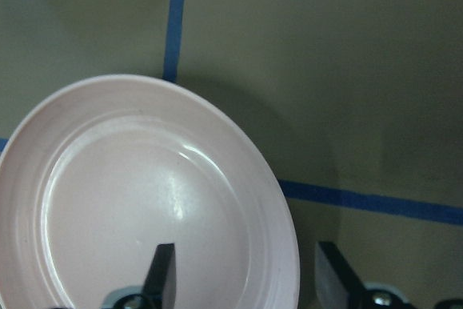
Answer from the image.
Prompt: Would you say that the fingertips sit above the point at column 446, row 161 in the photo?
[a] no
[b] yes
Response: a

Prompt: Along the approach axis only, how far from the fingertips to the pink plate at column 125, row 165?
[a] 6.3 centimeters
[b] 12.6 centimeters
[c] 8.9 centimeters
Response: c

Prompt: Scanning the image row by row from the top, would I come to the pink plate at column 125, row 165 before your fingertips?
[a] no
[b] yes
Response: b

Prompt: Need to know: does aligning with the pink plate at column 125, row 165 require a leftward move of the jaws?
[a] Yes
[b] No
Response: a

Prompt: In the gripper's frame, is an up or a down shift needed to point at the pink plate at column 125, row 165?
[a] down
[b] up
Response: b

